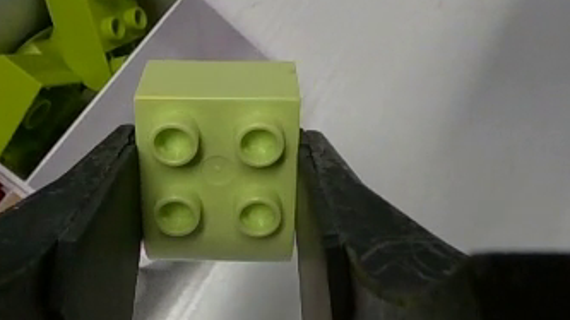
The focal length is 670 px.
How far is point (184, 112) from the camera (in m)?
0.13
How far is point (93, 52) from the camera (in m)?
0.26
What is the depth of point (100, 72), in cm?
25.7
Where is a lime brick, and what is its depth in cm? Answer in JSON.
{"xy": [218, 124], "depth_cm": 12.8}
